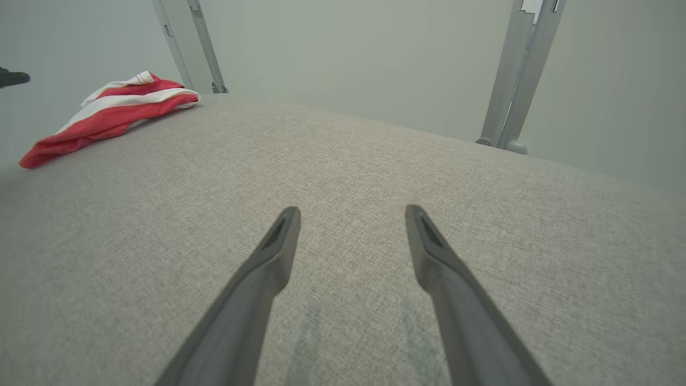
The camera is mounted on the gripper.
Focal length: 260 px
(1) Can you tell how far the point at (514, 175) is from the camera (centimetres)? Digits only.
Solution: 21.7
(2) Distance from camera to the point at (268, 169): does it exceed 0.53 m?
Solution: nope
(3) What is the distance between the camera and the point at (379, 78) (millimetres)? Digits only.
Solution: 620
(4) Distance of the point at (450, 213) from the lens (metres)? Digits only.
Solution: 0.181
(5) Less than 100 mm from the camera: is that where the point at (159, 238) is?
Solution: nope
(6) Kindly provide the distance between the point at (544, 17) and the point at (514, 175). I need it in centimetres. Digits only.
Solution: 35.6
